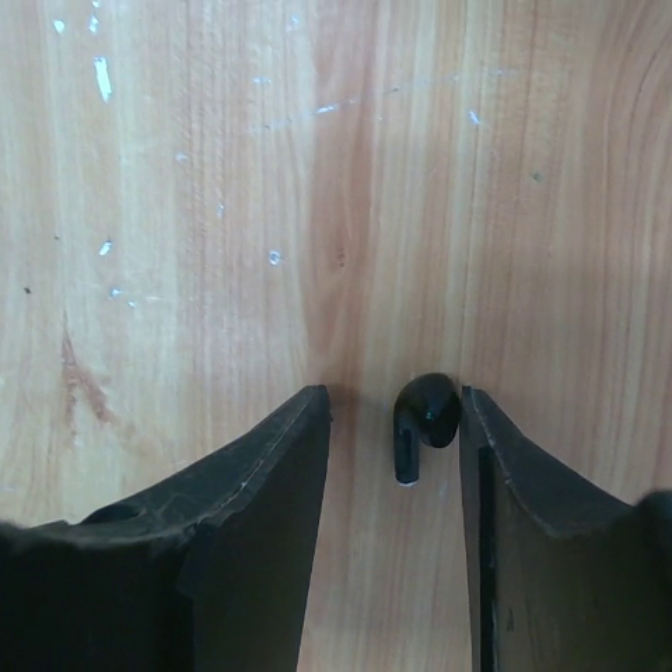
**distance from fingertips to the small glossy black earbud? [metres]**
approx. 0.010m

